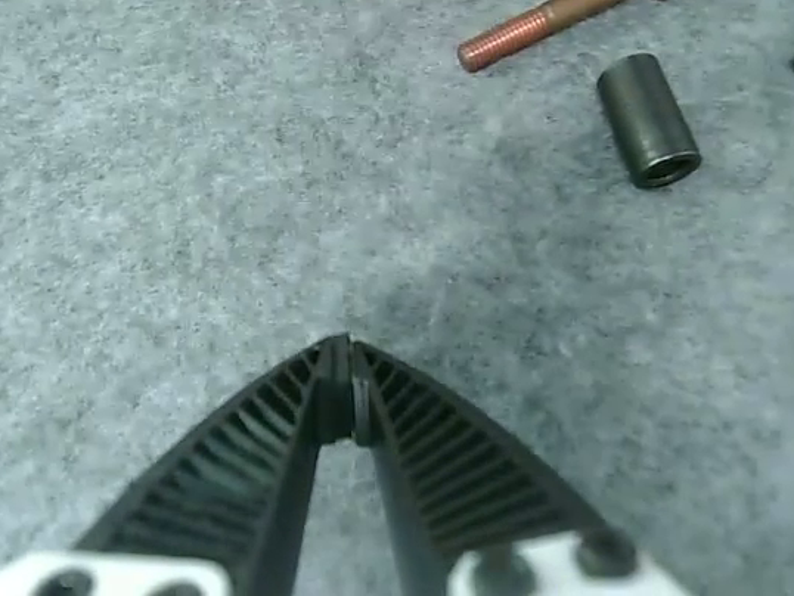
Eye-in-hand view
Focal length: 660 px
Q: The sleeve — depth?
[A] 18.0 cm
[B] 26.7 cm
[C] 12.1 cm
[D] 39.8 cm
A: [A]
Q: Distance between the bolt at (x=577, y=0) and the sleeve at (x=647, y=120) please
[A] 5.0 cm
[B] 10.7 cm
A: [A]
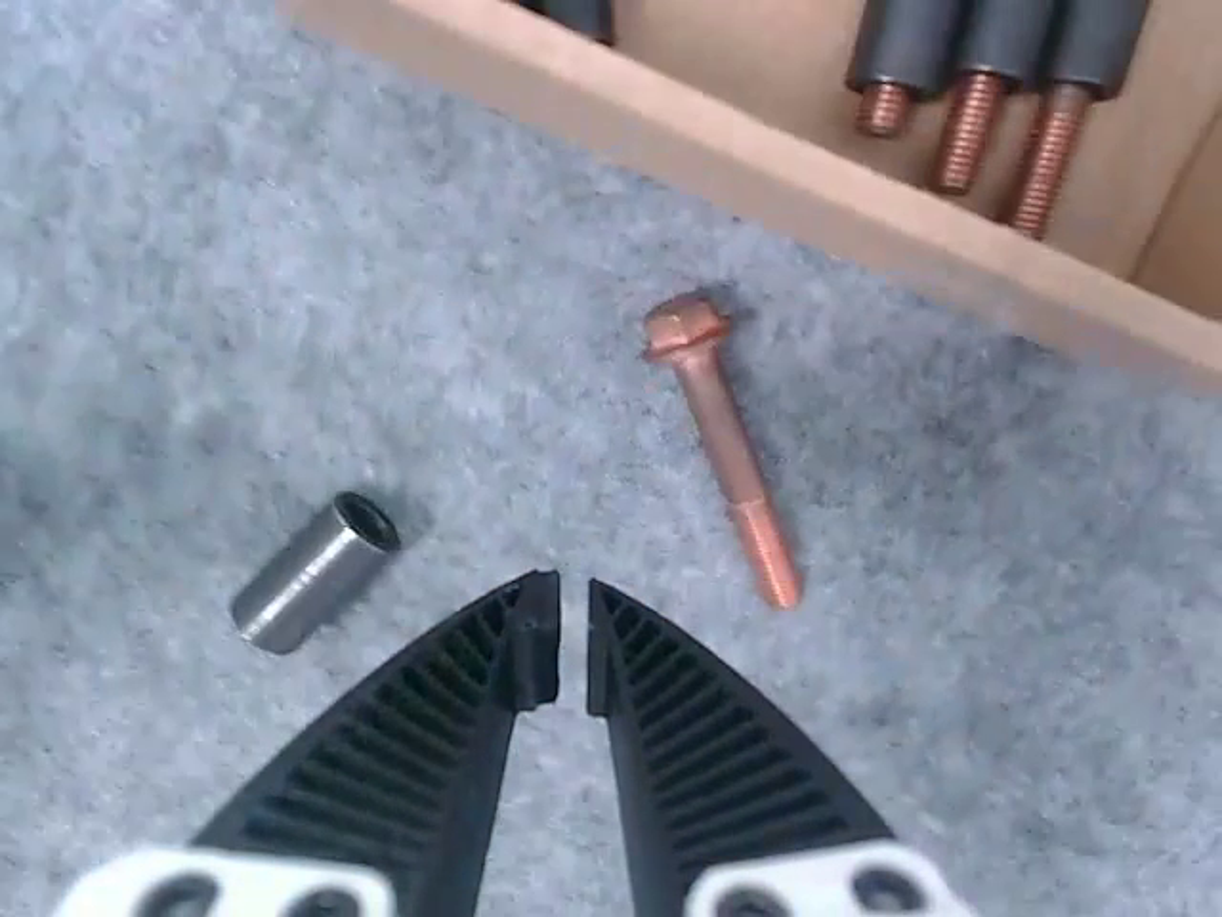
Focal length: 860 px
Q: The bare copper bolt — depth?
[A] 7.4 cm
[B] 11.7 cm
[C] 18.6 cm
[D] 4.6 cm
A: [C]
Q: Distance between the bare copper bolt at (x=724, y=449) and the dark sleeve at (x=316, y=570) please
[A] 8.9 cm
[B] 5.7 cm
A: [A]
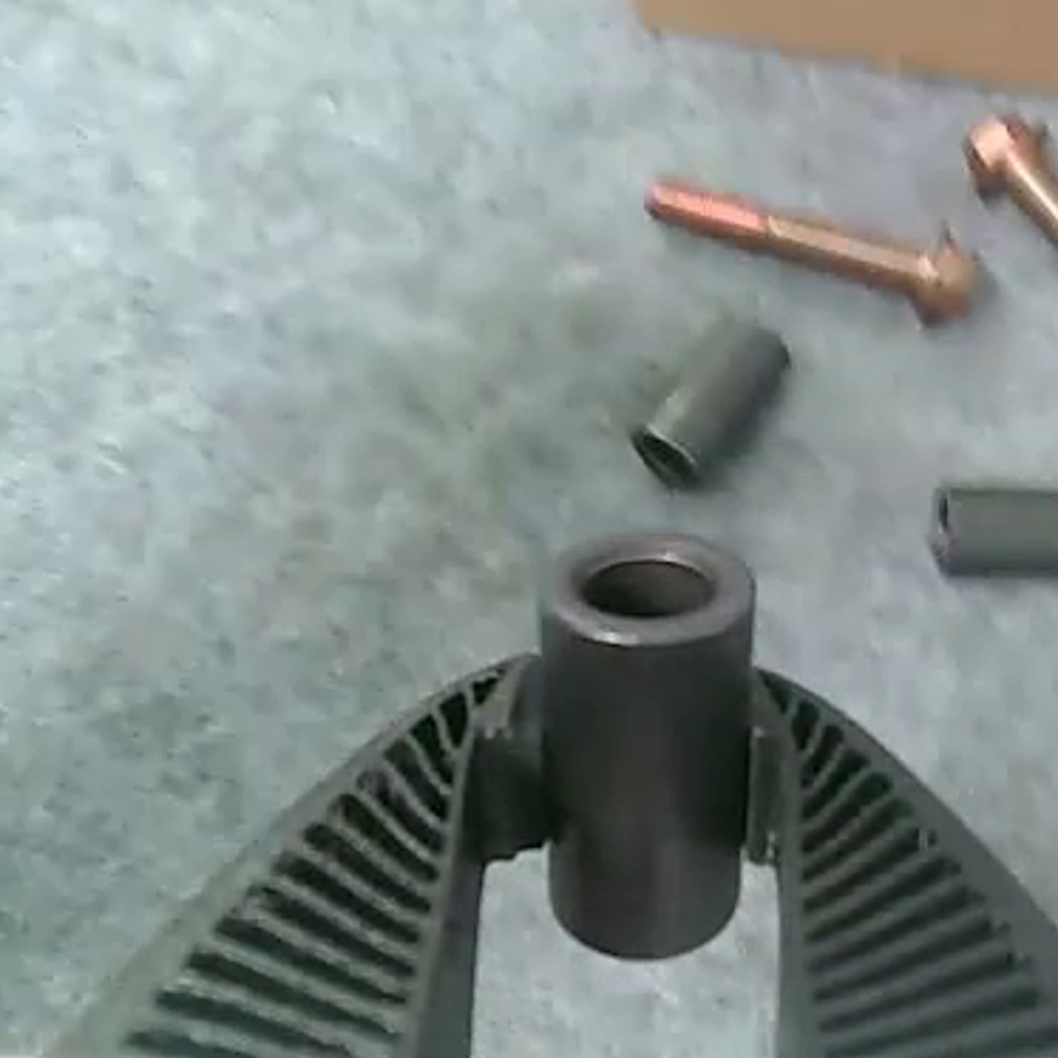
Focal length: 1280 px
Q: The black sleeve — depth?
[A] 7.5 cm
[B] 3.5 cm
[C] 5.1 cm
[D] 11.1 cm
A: [D]
